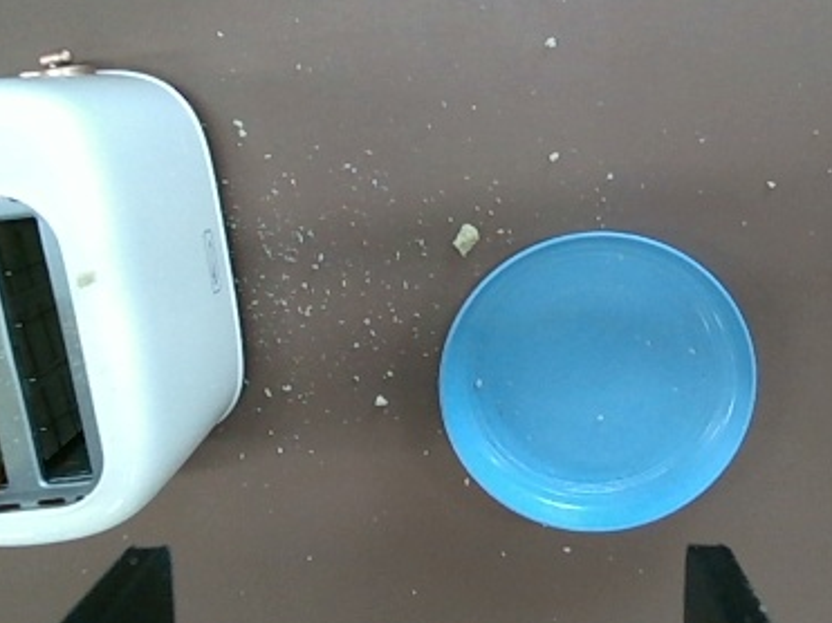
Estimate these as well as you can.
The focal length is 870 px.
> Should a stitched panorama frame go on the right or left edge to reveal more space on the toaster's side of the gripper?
Left
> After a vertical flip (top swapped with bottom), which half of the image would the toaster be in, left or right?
Left
